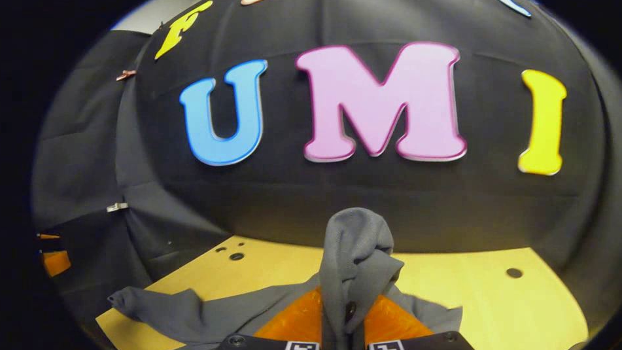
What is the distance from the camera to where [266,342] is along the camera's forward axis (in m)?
0.06

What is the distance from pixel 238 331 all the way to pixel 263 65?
675 millimetres

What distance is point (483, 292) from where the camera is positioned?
0.27 metres

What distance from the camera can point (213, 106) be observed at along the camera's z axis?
0.53 metres

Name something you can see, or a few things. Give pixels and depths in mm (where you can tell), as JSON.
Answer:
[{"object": "yellow table", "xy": [506, 321]}, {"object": "grey garment", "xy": [354, 252], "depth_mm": 130}]

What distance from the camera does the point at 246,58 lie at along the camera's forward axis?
0.46 m

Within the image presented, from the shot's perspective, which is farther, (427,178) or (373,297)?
(427,178)

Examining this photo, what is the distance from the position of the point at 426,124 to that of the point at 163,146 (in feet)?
2.74

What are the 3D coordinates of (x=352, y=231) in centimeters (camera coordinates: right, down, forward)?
(3.0, 4.6, 14.5)

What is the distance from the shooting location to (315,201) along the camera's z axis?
1.787ft

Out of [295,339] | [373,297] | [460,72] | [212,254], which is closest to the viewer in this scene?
[295,339]

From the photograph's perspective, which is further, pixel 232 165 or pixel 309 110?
pixel 232 165

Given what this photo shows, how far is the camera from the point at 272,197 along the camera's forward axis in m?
0.59

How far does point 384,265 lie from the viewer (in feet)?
0.40

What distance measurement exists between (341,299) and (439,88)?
44.3 centimetres

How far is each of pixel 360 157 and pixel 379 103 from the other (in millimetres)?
143

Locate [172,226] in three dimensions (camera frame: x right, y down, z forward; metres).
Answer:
(-0.600, 0.225, 0.733)

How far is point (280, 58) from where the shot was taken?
0.43m
